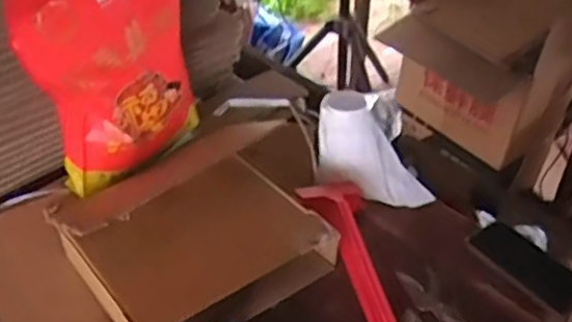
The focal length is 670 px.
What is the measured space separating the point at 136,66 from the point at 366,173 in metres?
0.363

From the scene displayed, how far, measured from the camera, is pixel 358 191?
1.008 m

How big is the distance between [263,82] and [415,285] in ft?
1.804

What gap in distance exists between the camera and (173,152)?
1.101 m

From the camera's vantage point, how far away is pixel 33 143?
0.999m

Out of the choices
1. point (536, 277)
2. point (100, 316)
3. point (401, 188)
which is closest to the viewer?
point (100, 316)

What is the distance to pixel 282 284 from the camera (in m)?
0.855

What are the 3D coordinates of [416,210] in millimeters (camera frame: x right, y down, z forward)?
(195, 74, 999)

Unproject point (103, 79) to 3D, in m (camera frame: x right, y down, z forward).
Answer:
(-0.242, -0.107, 0.889)

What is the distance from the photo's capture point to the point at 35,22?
2.615 feet

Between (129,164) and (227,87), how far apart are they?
1.070 ft

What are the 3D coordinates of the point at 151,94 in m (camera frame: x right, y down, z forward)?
(-0.191, -0.094, 0.951)

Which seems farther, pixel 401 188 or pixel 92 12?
pixel 401 188

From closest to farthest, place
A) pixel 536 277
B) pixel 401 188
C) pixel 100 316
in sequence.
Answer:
1. pixel 100 316
2. pixel 536 277
3. pixel 401 188

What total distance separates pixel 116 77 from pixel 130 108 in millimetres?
53

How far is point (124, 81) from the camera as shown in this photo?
0.912 metres

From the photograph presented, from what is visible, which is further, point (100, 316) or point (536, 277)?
point (536, 277)

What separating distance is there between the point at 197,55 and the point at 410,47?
85.7 cm

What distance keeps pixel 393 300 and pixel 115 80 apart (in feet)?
1.530

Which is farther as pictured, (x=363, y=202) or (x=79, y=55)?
(x=363, y=202)

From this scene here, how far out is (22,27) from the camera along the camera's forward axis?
792mm

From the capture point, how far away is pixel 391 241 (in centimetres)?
92.8

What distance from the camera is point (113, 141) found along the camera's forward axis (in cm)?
94.7
